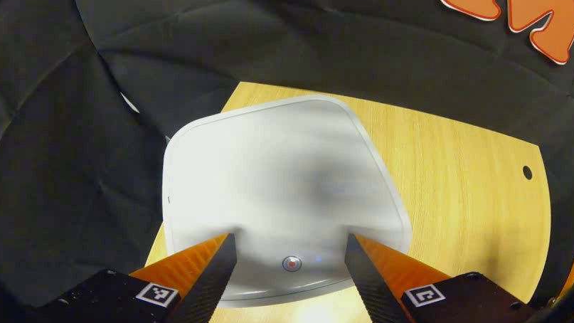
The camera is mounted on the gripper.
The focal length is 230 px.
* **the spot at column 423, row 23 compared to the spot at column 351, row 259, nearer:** The spot at column 351, row 259.
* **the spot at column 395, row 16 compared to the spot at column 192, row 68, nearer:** The spot at column 395, row 16.
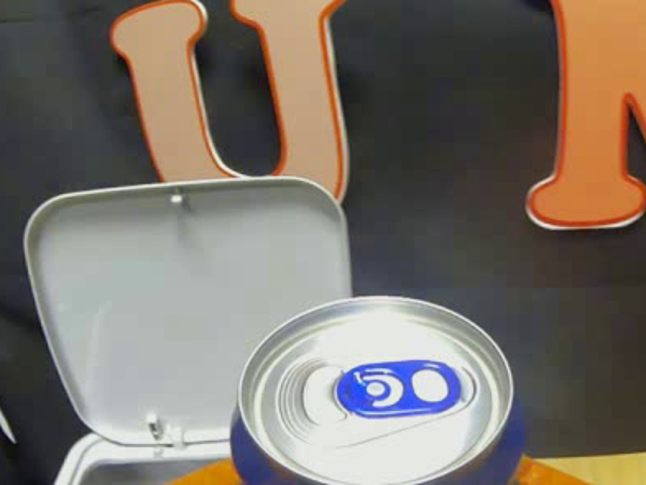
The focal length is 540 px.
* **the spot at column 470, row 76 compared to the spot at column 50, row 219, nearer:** The spot at column 50, row 219.
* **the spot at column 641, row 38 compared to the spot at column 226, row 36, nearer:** The spot at column 641, row 38.
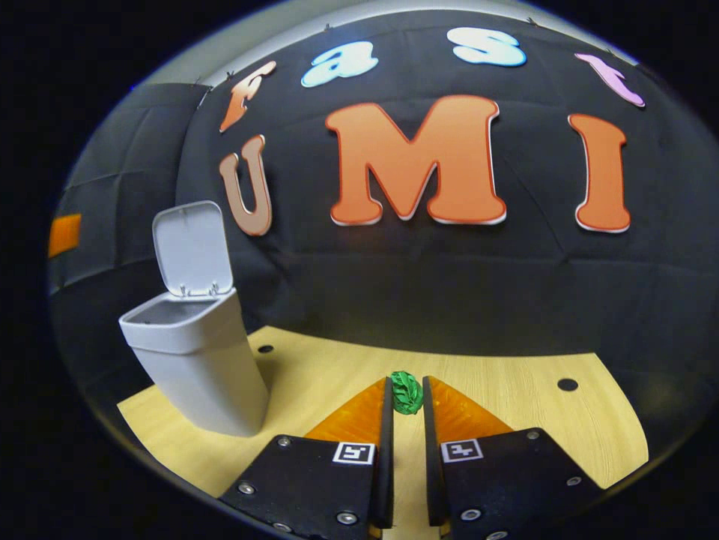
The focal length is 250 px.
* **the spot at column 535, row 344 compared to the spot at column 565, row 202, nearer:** The spot at column 565, row 202.
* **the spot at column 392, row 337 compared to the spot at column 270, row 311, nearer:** The spot at column 392, row 337.
